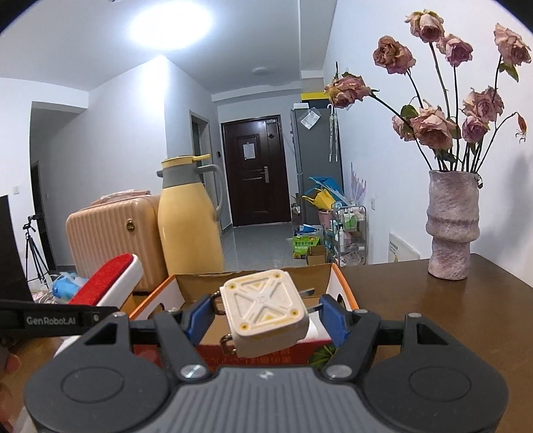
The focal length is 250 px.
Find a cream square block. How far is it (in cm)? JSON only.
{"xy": [264, 311], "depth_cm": 11.8}
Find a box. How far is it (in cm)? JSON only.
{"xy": [344, 293], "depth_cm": 36.5}
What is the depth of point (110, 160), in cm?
266.6
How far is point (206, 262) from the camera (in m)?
0.543
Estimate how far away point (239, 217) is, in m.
4.957
